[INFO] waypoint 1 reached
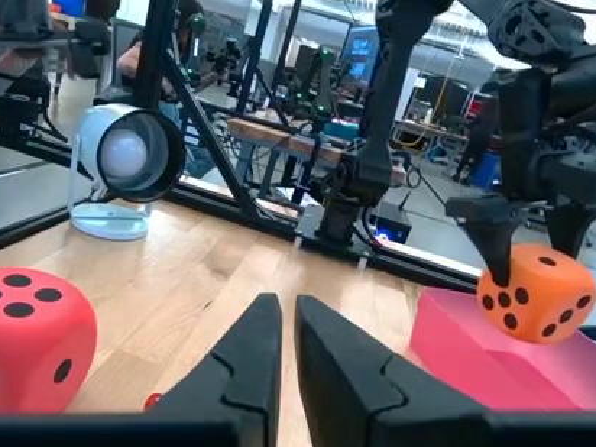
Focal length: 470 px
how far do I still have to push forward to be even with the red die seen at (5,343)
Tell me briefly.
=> Something like 13.1 cm.
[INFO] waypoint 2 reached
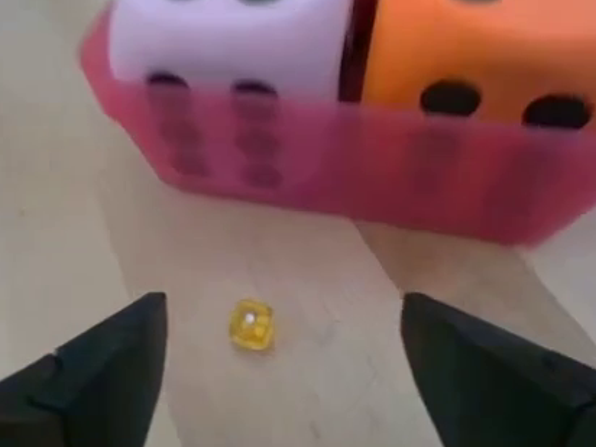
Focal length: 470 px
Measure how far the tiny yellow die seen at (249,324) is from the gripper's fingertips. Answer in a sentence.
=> It measures 6.1 cm.
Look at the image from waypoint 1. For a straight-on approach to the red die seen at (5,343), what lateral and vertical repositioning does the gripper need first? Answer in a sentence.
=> Go 14.8 cm to the left and 9.4 cm down.
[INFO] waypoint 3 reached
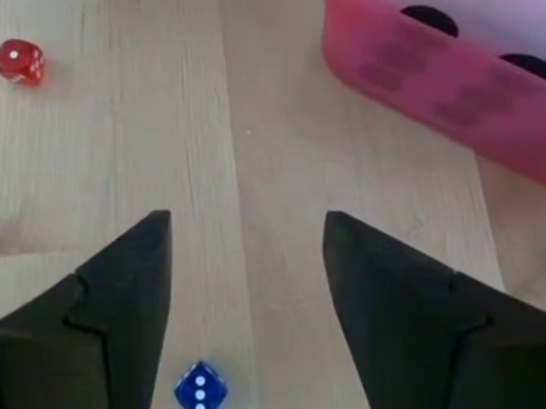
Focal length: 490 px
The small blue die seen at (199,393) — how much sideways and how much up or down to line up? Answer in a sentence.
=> Move the gripper 1.4 cm to the left and 7.6 cm down.
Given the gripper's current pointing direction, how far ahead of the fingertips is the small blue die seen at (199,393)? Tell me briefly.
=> 2.7 cm forward.
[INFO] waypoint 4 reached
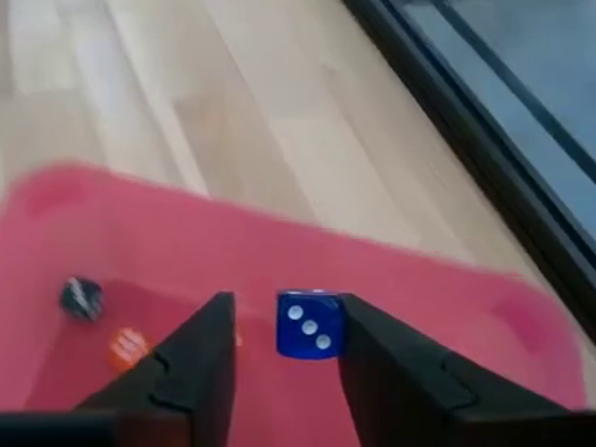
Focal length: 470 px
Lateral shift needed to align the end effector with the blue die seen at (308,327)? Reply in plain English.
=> 0.3 cm to the right to line up with the blue die seen at (308,327).
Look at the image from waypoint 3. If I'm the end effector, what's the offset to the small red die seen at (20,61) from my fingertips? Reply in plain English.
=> Roughly 8.5 cm to the left, 2.3 cm up and 9.5 cm forward.
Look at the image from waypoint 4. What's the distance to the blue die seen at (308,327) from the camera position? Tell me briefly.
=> Roughly 10.0 cm.
